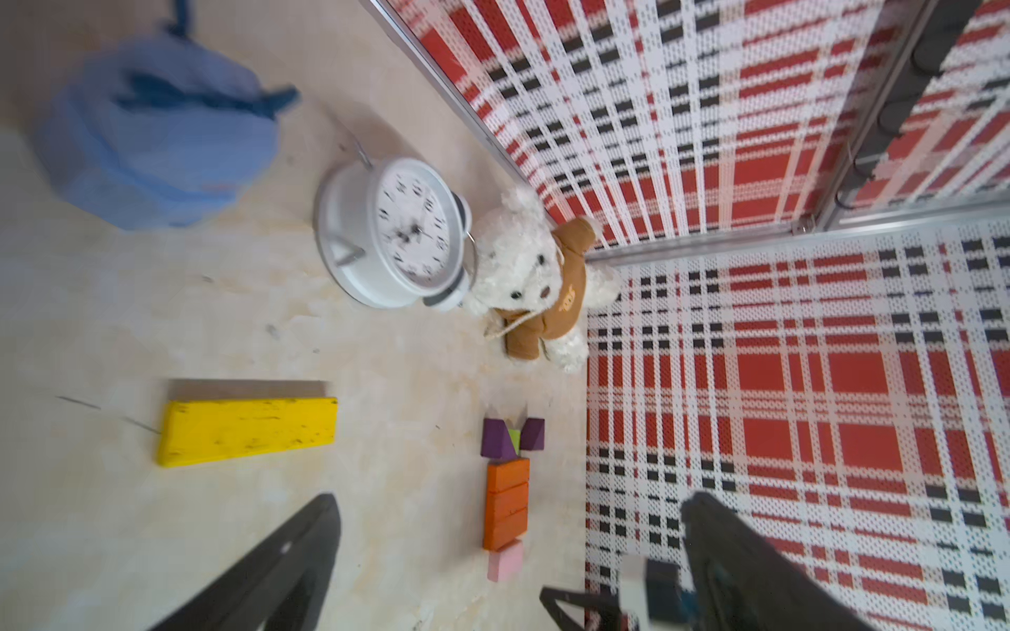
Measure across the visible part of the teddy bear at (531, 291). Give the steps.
Real size ≈ 17.1 cm
Edges: (505, 348), (562, 225)
Apparent size = √((562 − 505)² + (348 − 225)²) = 136 px
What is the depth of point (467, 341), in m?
0.412
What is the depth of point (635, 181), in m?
0.624
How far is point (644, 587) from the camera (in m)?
0.275
